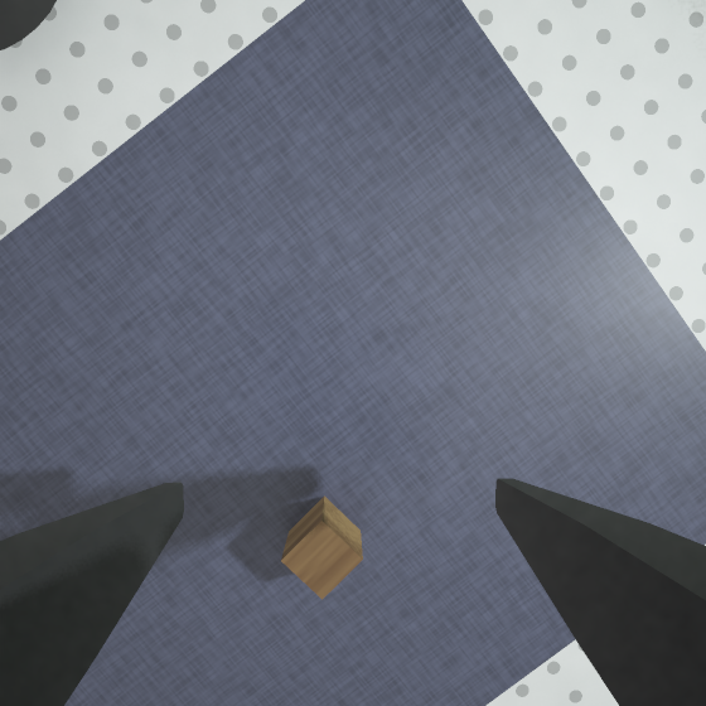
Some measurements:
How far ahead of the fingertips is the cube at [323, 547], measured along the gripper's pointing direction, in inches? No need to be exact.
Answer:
The cube at [323, 547] is 1 inch ahead.
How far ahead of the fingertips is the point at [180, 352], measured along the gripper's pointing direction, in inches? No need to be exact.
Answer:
The point at [180, 352] is 2 inches ahead.
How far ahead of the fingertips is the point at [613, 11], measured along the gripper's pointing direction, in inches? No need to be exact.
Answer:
The point at [613, 11] is 2 inches ahead.
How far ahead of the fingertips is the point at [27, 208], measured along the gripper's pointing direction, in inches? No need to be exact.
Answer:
The point at [27, 208] is 2 inches ahead.
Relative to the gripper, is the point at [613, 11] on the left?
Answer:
No
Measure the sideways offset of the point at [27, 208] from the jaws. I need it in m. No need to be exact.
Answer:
Best guess: 0.13 meters left.
